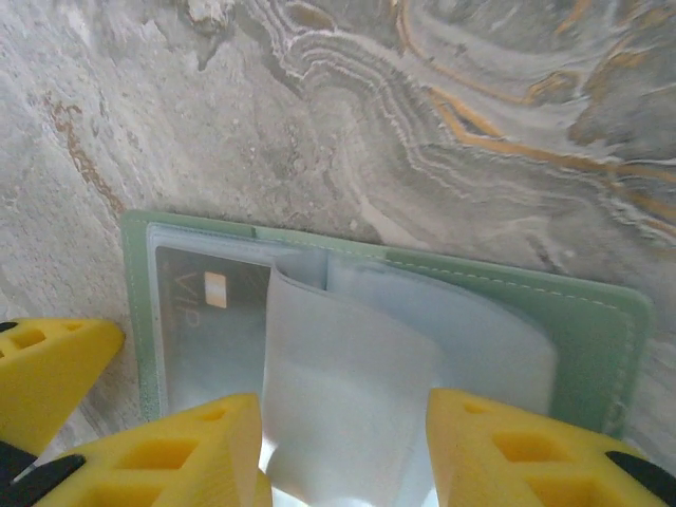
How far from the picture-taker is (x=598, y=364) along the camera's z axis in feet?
0.298

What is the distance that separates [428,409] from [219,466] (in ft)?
0.158

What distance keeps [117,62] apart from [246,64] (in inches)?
2.46

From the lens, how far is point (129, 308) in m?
0.172

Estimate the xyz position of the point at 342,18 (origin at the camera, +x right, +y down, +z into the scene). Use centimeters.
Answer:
(0.1, -6.1, 10.6)

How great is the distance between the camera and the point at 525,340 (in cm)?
9.4

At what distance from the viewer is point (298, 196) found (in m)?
0.122

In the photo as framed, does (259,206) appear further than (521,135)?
Yes

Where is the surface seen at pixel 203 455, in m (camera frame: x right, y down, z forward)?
(-0.022, 0.032, 0.065)

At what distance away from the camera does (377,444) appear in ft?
0.358

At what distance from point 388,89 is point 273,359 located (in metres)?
0.083

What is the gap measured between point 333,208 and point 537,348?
0.063 m

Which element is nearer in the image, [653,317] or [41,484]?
[41,484]

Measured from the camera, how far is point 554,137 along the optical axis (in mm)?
88

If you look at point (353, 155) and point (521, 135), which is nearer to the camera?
point (521, 135)

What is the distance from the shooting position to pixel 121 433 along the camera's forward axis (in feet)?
0.237

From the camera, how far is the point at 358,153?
0.362 feet

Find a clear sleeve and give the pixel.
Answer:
[338,380]
